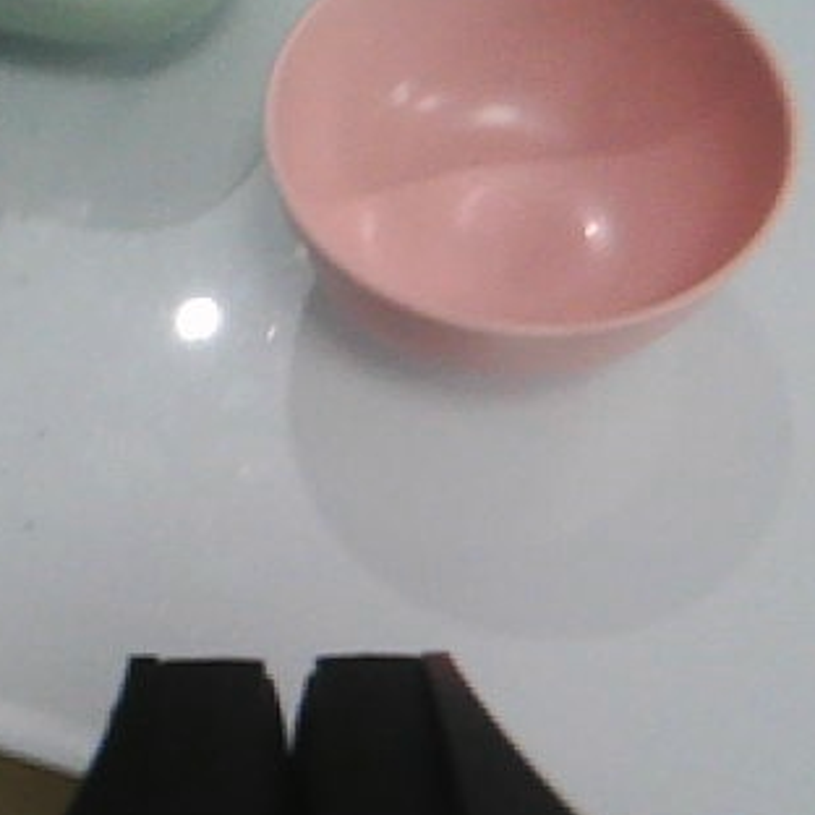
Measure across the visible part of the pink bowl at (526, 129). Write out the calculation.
Real span ≈ 13.1 cm
Edges: (267, 130), (791, 162)
Apparent span = √((791 − 267)² + (162 − 130)²) = 525 px
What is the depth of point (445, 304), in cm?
35.7
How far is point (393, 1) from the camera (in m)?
0.362
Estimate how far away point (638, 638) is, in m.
0.321
